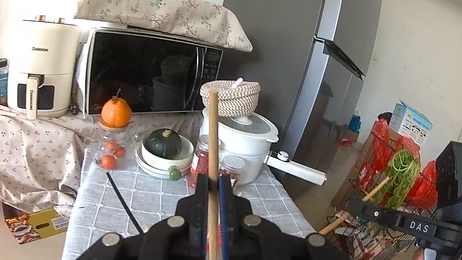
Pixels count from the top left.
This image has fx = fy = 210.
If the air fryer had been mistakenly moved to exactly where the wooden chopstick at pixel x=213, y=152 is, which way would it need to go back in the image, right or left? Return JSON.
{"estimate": "left"}
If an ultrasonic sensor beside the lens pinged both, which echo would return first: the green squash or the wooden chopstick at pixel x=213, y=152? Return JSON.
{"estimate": "the wooden chopstick"}
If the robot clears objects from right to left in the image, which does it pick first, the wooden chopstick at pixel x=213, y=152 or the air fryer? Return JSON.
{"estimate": "the wooden chopstick"}
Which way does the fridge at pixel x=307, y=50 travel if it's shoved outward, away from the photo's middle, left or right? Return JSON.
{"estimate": "right"}
